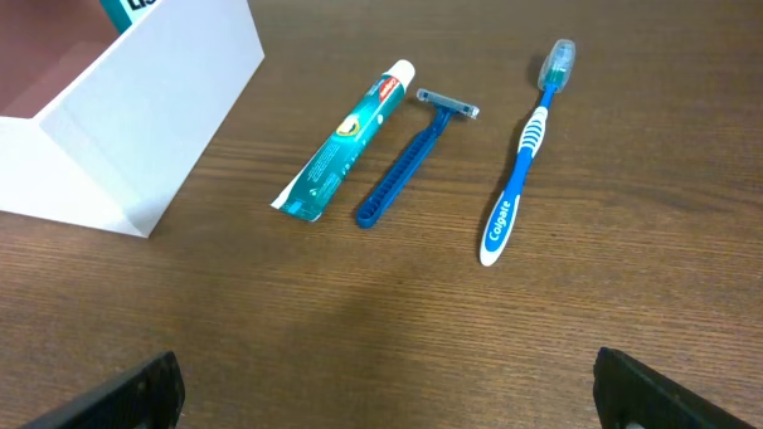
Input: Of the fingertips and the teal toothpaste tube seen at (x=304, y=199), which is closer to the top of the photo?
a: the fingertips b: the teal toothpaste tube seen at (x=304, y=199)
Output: b
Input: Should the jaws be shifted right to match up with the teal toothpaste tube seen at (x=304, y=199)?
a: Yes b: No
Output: b
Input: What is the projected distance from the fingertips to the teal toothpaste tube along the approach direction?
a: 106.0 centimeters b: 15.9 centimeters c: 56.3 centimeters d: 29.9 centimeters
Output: b
